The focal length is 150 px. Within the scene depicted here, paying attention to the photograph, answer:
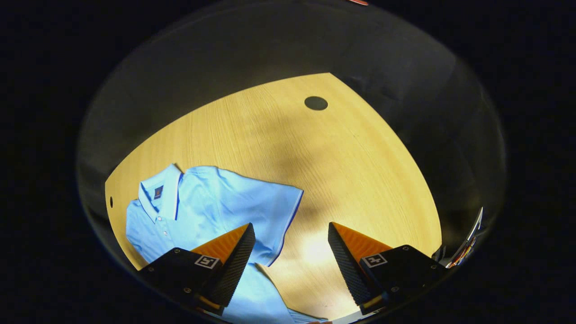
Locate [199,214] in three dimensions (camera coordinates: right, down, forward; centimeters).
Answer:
(-15.6, 9.6, 20.3)

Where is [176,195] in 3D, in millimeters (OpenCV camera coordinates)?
(-212, 63, 207)

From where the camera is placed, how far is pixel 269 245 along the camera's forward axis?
0.185m

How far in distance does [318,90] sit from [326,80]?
2.69 inches

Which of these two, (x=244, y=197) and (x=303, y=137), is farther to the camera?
(x=303, y=137)

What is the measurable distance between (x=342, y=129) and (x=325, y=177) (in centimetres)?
11.5

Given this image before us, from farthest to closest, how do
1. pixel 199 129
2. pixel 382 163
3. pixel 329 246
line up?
pixel 199 129 → pixel 382 163 → pixel 329 246

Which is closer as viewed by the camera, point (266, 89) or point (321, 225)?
point (321, 225)

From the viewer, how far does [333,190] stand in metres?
0.217

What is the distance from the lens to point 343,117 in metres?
0.272

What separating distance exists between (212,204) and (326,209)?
0.185 m

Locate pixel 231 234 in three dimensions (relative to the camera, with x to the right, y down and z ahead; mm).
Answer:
(-54, 73, 114)

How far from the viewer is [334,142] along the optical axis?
24.9 cm

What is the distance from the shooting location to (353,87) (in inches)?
16.50

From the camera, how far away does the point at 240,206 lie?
210 mm

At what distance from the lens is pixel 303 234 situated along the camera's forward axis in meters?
0.193

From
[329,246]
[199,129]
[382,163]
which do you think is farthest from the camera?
[199,129]

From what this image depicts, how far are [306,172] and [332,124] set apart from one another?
4.88 inches

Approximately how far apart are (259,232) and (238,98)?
337 mm

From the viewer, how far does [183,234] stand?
0.184 m

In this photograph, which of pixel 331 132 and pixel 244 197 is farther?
pixel 331 132

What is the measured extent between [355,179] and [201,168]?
0.277m

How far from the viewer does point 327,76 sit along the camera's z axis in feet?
1.112
